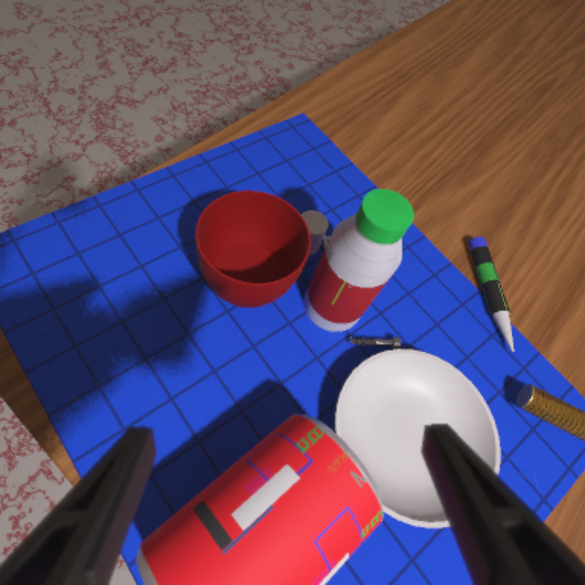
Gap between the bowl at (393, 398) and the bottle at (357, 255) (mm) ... 31
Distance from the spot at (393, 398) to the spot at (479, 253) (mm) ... 158
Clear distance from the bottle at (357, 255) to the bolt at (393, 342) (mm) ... 8
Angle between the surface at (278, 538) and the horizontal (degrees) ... 4
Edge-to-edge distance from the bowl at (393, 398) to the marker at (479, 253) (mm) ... 63
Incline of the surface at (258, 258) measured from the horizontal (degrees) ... 0
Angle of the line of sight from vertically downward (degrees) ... 30
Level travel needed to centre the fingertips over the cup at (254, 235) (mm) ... 156
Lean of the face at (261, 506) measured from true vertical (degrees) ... 70
